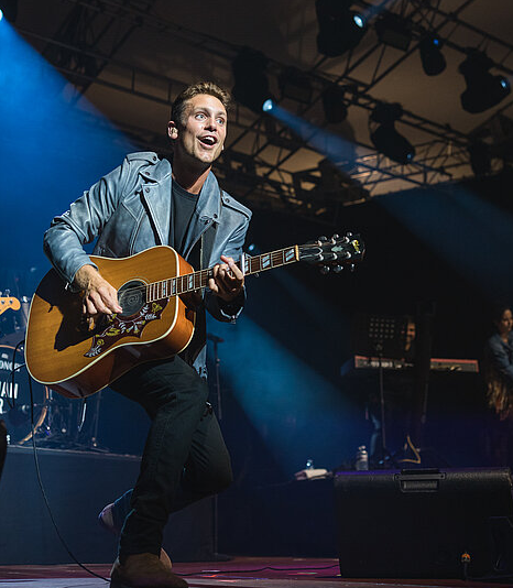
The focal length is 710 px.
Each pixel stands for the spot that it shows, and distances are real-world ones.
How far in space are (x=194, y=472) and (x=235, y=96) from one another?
29.1 feet

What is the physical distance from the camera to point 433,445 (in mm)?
12982

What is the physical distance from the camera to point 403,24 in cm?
1033

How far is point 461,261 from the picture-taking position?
47.3ft

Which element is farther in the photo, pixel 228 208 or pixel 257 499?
pixel 257 499

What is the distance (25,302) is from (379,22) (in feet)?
21.0

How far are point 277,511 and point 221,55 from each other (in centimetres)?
655

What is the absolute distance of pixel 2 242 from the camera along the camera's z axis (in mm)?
11469

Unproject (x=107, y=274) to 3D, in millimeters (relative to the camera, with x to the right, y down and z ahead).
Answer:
(-648, -84, 3086)

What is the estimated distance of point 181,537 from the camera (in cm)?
645

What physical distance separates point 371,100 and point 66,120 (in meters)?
5.03

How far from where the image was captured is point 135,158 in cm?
323

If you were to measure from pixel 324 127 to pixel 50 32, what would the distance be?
4.99 metres

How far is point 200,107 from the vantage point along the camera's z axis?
3.22 metres

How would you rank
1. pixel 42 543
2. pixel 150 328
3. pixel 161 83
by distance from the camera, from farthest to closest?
pixel 161 83 > pixel 42 543 > pixel 150 328

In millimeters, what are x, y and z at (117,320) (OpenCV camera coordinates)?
(-562, 108, 2870)

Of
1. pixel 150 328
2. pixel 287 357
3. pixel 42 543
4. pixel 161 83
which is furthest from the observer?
pixel 287 357

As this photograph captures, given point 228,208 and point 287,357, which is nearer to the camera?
point 228,208

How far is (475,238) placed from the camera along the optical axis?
14.3 metres

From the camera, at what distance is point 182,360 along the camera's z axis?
9.54ft

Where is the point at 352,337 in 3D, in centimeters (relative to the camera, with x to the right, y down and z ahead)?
(112, 50, 826)

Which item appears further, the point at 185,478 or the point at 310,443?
the point at 310,443

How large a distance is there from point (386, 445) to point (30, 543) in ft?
14.8
